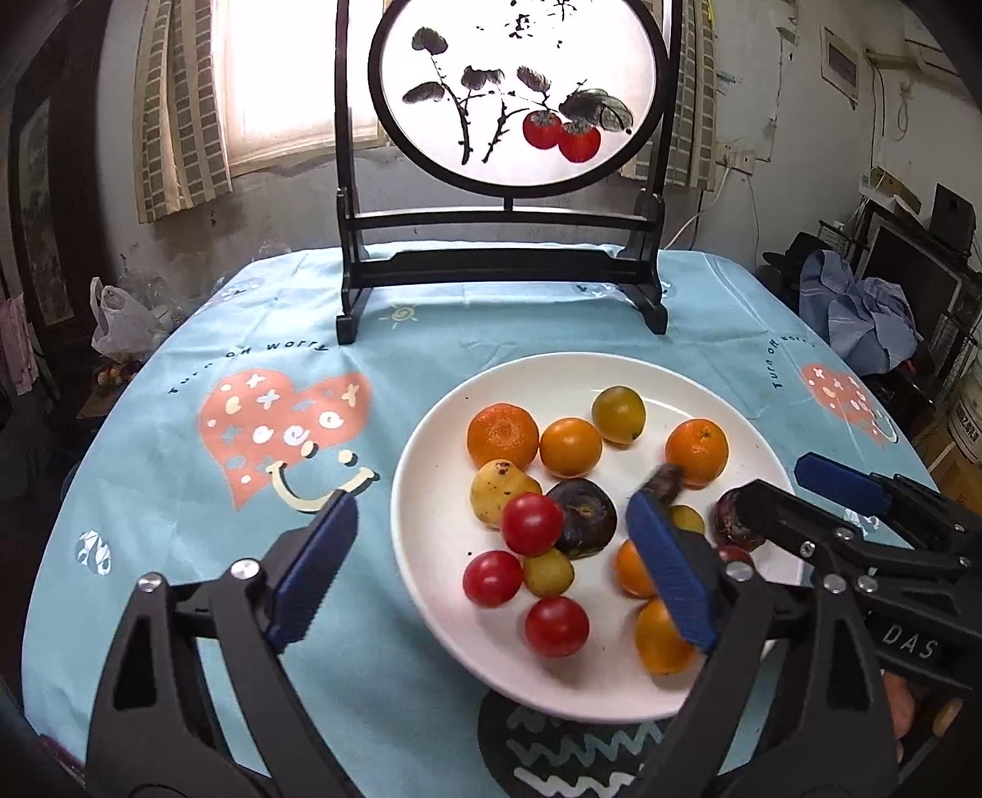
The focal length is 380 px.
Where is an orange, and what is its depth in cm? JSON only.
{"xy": [502, 430], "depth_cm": 22.2}
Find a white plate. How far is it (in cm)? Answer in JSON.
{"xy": [601, 685], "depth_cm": 13.1}
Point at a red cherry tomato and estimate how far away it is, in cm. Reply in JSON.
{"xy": [492, 577], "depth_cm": 15.9}
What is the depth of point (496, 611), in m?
0.167
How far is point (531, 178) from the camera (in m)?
0.345
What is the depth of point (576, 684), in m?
0.133
